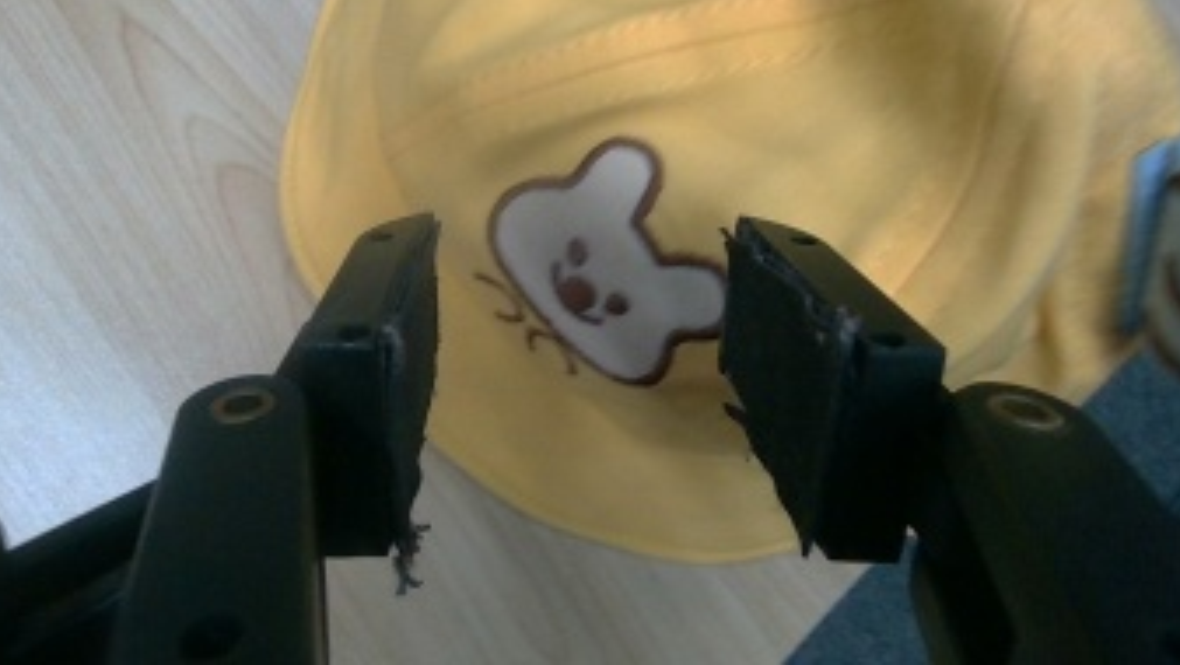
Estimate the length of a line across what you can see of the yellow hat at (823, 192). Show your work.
Real span ≈ 17.1 cm
Opposite edges: (281, 192), (1122, 192)
Span in pixels = 1122 − 281 = 841 px
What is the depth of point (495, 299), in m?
0.161
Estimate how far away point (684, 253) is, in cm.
12.9
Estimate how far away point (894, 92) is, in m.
0.121
